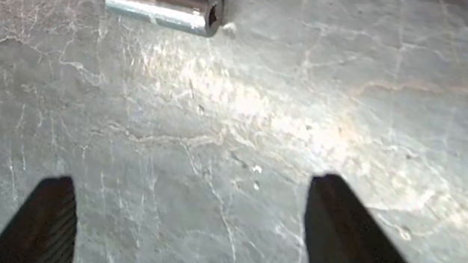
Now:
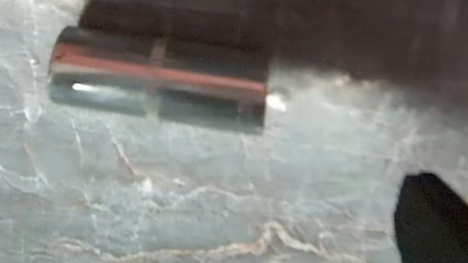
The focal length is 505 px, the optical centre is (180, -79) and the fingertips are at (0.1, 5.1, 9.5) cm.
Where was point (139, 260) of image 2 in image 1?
[150, 142]
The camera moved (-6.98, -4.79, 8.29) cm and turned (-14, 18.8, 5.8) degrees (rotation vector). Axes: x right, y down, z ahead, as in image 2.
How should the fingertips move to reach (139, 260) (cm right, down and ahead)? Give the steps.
Match in image 1: (150, 142)
Lens distortion: small
Corrected for the turn = (150, 142) rotated by (14, -18.8, -5.8) degrees = (0, 26)
Shift in y = 26 - 260 = -234 px
Pixels from centre = 26 - (-79) = 105 px
Depth = (focal length * move down - pixels from centre * move ahead) / shift = (505 * (-4.79) - 105 * 8.29) / (-234) = (-2418.95 - 870.45) / (-234) = -3289.4 / (-234) = 14.1 cm
Right of the camera: about -1.2 cm
Down from the camera: about 8.8 cm
Offset = (right, down, depth) - fingertips = (-1.2, 8.8, 14.1) - (0.1, 5.1, 9.5) = (-1.3, 3.7, 4.6) cm
Between the fingers? no
